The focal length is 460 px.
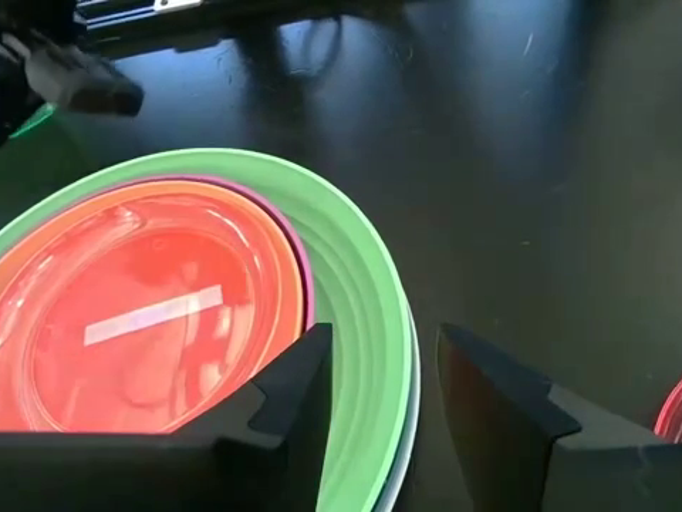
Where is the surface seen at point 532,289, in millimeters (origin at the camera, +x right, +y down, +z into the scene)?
(106, 19, 254)

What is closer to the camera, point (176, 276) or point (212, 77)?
point (176, 276)

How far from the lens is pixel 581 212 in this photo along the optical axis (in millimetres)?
276

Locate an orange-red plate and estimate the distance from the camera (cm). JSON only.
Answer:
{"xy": [124, 327], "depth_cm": 25.1}

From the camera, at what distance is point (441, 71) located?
36.8cm

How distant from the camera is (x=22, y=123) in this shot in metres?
0.322

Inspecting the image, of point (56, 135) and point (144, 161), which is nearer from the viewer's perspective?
point (144, 161)

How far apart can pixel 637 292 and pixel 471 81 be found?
0.199 m

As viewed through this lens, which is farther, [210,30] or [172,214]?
[210,30]

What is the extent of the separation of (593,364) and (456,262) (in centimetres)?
8.8

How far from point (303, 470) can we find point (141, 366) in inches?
7.85

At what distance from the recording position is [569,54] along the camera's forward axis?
0.356 meters

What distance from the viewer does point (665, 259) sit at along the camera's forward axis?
25.1cm

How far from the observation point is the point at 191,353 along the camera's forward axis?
238 millimetres

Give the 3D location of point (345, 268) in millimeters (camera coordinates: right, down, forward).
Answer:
(2, 6, 234)

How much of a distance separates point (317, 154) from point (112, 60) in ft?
0.878

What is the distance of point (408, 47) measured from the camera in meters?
0.393

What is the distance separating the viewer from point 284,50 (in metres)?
0.420
